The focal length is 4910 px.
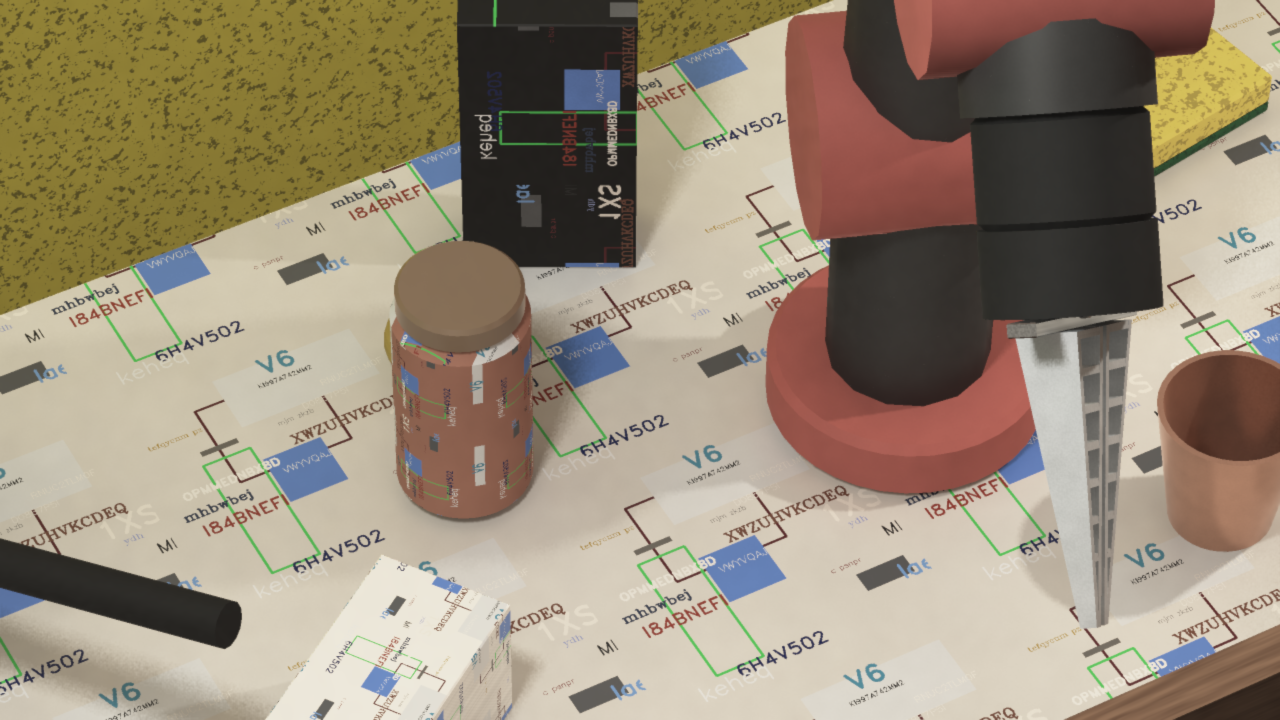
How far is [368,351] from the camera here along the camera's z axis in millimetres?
2445

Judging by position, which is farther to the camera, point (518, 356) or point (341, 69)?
point (341, 69)

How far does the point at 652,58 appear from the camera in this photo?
313.0 cm

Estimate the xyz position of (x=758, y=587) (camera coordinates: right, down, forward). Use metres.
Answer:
(0.057, 0.109, 2.344)

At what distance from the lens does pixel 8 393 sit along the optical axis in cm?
242.5

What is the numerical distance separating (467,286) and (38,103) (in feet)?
2.166

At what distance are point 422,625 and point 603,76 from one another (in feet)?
1.026

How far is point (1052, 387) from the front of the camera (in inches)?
77.12

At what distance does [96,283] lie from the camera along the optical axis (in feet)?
8.122

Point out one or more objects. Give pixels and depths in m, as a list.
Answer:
- box [549,129]: 2.412 m
- jar [462,379]: 2.291 m

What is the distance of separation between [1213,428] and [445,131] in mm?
828

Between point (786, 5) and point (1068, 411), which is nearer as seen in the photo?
point (1068, 411)

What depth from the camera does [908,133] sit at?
2234 mm

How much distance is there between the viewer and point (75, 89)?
2889 mm

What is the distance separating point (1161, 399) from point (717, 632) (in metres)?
0.237

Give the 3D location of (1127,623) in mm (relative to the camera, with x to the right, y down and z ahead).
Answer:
(231, 125, 2330)

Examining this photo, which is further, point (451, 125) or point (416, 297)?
point (451, 125)

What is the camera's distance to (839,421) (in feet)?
7.772
